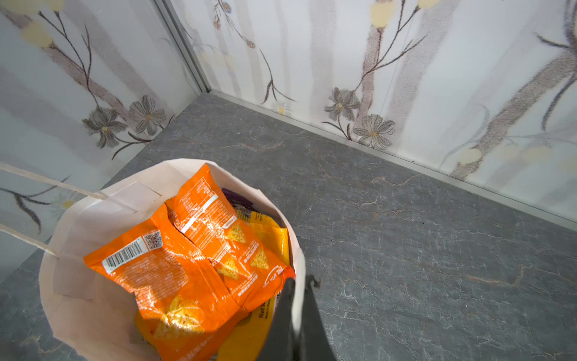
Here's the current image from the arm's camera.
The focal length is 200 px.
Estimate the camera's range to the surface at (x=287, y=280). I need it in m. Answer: 0.096
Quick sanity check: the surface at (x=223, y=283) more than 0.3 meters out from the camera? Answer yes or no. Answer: No
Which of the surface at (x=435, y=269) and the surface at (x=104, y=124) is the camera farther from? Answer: surface at (x=104, y=124)
